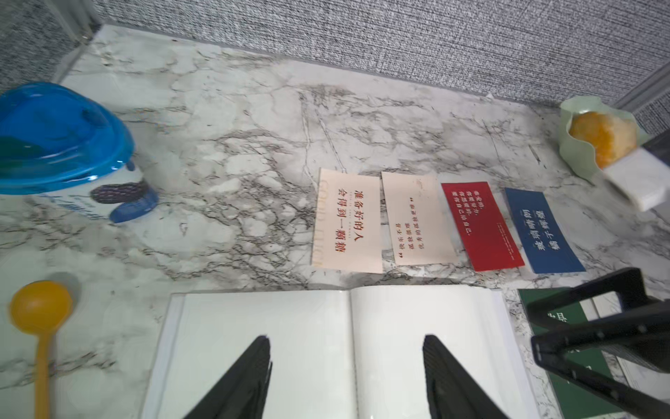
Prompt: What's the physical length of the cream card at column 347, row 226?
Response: Approximately 13.5 cm.

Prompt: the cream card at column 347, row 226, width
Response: Approximately 8.9 cm.

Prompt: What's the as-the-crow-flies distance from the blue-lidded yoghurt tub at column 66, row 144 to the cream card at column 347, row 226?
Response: Approximately 26.8 cm.

